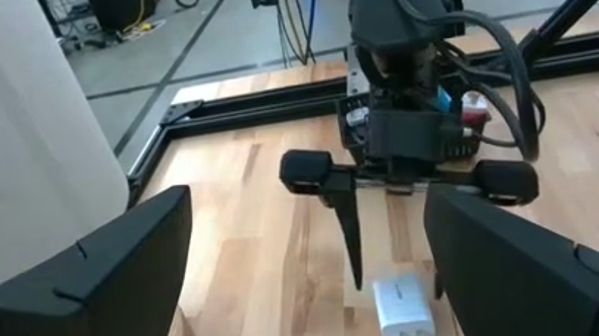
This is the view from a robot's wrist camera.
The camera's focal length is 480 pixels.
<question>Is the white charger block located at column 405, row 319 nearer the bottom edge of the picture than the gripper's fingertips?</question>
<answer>yes</answer>
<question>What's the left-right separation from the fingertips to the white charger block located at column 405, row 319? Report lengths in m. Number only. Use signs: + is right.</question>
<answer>+0.090</answer>
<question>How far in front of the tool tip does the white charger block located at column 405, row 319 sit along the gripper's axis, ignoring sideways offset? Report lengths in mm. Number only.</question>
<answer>179</answer>
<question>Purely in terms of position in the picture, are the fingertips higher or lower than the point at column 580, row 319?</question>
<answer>higher</answer>
